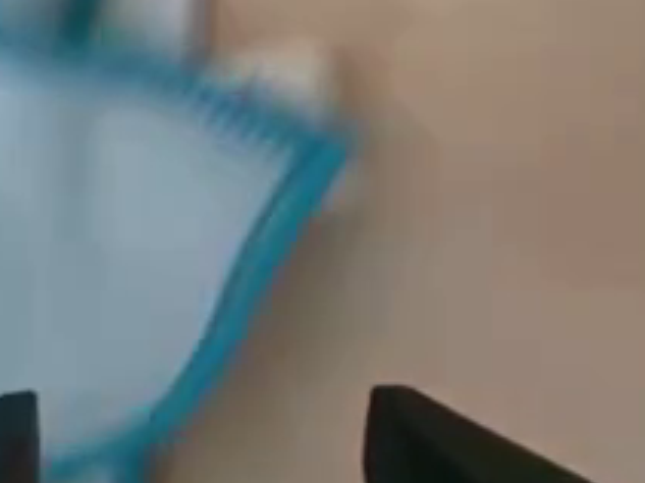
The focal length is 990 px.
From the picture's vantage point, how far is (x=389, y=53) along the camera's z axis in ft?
0.441

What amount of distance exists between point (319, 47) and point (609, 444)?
6.6 cm

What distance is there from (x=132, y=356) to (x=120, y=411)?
11mm

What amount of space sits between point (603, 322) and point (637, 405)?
0.012 metres

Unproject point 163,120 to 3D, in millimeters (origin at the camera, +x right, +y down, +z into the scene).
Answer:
(-24, -18, 145)

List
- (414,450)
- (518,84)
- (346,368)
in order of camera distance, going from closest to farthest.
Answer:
(414,450) → (518,84) → (346,368)

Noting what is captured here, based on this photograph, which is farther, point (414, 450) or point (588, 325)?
point (588, 325)

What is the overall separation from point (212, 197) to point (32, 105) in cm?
3.2

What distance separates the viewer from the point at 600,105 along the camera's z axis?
0.129m

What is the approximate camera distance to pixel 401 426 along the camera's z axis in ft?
0.327

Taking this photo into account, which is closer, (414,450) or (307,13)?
(414,450)

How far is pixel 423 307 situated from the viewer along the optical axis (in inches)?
5.73

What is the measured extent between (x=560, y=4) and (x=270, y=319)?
0.060 meters

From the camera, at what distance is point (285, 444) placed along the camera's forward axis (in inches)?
6.34

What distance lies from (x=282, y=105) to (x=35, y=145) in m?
0.040

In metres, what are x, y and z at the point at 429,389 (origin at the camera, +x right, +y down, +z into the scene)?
(0.014, 0.022, 0.150)

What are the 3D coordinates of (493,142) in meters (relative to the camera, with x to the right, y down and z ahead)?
(0.021, -0.013, 0.135)

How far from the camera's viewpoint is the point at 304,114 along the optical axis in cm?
14.0

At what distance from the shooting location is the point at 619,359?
0.140 m

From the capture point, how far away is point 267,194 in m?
0.144

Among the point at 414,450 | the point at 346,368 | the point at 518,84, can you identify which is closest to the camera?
the point at 414,450

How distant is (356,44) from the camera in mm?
136
